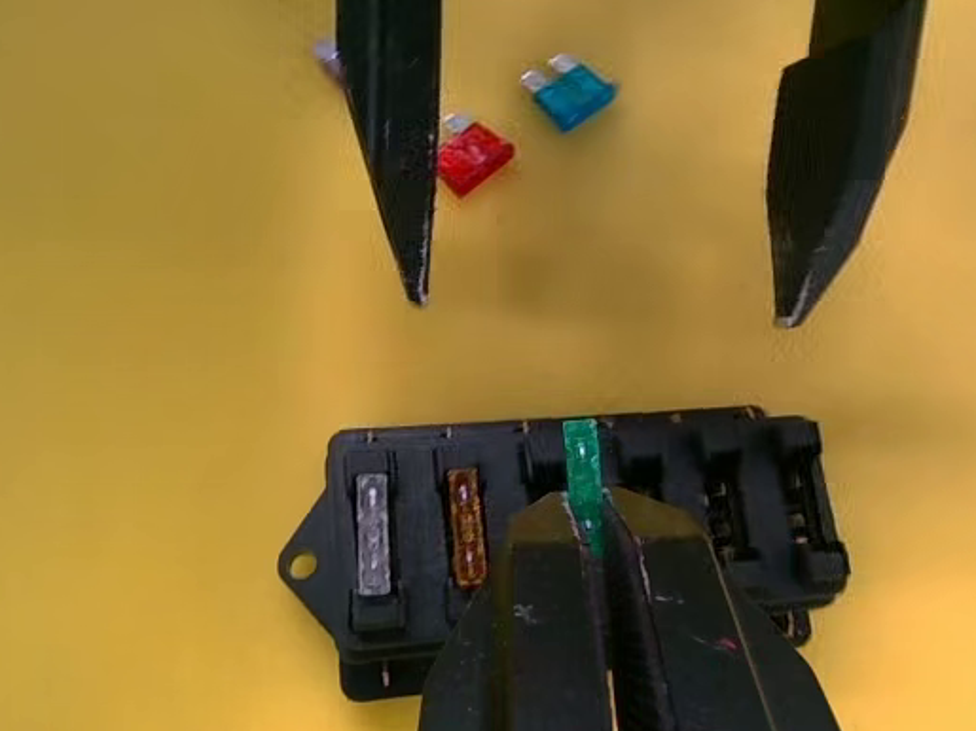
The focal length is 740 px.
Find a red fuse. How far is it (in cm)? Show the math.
Position in the image: (465, 480)
Edge pixels: (463, 468), (471, 587)
Size in pixels = sqrt((471 - 463)^2 + (587 - 468)^2) = 119 px
Actual size: about 2.1 cm
Distance from the camera = focal length * actual size / size in pixels = 740 * 2.1 / 119 = 13.1 cm
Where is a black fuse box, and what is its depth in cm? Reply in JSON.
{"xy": [738, 466], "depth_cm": 13.9}
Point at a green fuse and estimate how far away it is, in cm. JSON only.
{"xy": [582, 451], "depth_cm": 10.3}
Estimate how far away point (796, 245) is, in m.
0.133
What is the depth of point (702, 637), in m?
0.066
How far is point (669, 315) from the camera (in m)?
0.171
